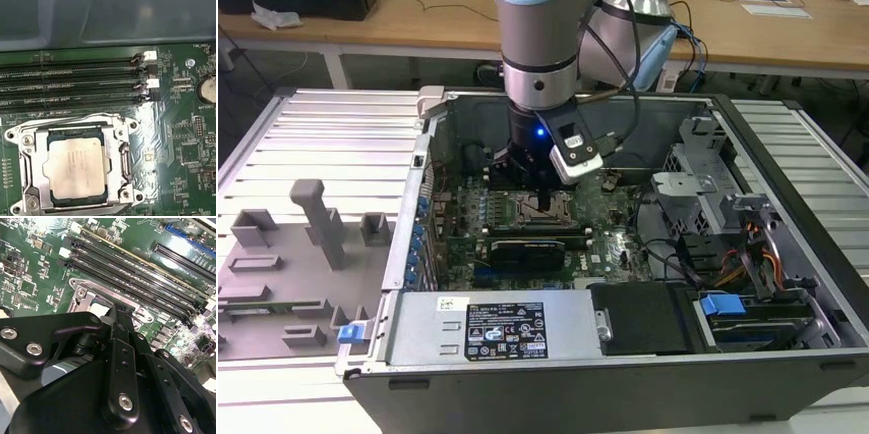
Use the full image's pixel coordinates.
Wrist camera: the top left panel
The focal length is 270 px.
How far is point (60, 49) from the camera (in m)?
0.206
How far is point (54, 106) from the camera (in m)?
0.203
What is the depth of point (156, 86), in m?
0.195
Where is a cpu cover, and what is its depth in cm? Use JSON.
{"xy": [71, 124], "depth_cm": 20.3}
